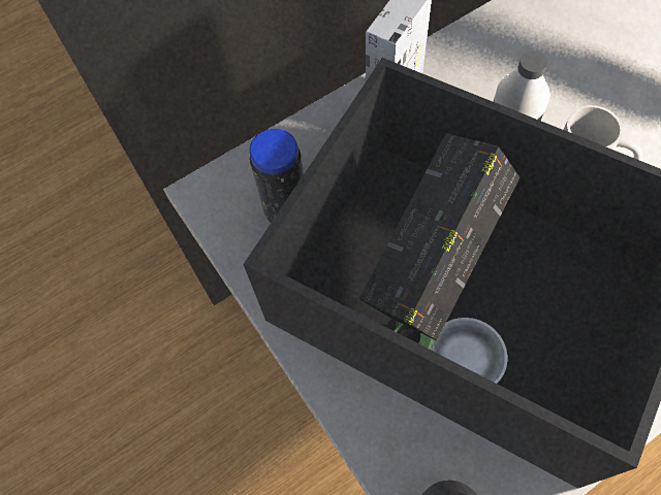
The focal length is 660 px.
* **sensor-to-box located at column 441, row 234 distance (centimetres):** 69.1
* **depth reading for the jar located at column 275, row 168 (centimetres):** 73.9
* **the bowl located at column 473, row 347 depth (from camera) (centimetres):** 78.0
* **the spot at pixel column 463, row 123 z-depth (centimetres):** 77.5
* **the spot at pixel column 593, row 131 range from camera (centimetres):** 85.7
* **3D distance between the jar located at column 275, row 168 and the spot at pixel column 610, row 391 (centimetres):** 44.9
